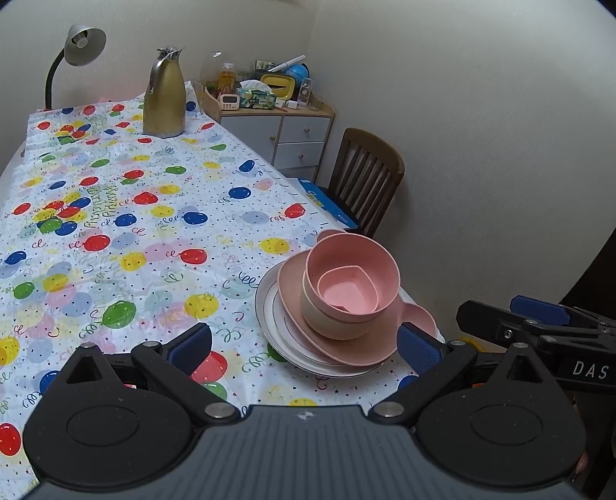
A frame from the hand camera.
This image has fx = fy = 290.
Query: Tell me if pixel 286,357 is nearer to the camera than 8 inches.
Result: No
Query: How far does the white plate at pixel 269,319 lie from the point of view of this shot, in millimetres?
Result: Estimated at 353 millimetres.
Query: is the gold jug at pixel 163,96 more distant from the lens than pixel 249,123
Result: No
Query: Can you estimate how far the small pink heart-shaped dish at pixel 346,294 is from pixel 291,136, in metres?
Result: 1.037 metres or so.
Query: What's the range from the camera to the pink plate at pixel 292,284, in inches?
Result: The depth is 15.5 inches.
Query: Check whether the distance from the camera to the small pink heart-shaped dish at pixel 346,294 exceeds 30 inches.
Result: No
